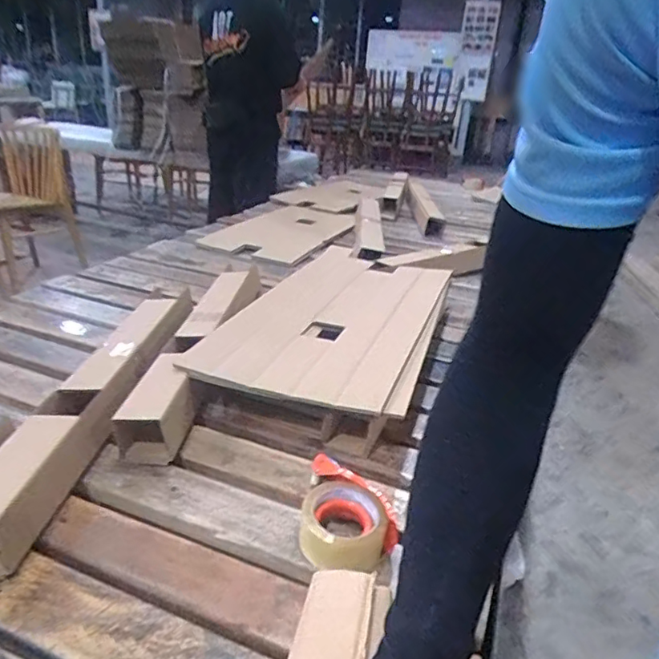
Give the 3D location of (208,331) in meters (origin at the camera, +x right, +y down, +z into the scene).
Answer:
(-0.220, 0.004, 0.978)

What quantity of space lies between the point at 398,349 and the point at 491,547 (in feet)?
1.972

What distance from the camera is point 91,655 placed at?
518 mm

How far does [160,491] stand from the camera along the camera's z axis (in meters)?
0.730

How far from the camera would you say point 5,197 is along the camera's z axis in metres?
2.496

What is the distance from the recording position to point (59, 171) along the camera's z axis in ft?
8.447

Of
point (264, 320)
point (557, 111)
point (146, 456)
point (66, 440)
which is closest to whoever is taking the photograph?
point (557, 111)

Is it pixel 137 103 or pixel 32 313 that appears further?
pixel 137 103

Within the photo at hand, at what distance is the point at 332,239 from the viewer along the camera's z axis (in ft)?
5.849

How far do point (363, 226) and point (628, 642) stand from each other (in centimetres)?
135.6

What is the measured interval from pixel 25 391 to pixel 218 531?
0.482 meters

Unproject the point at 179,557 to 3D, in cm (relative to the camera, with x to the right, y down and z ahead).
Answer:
(-17.5, 26.6, 62.8)

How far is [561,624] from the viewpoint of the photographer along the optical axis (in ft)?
4.028

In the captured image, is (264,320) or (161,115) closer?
(264,320)

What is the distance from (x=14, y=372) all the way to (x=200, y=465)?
1.427 ft

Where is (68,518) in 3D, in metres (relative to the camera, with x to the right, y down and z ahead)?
(-0.323, 0.233, 0.665)

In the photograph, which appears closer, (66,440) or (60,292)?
(66,440)

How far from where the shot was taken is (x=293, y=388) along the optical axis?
82.3 cm

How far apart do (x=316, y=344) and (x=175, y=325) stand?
27.8 centimetres

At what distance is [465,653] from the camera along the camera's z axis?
1.187ft

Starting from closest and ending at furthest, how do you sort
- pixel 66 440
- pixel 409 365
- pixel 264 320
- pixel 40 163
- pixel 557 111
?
pixel 557 111 → pixel 66 440 → pixel 409 365 → pixel 264 320 → pixel 40 163

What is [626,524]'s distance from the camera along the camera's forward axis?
151.5cm

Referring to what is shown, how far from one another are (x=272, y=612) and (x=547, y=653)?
2.881 feet
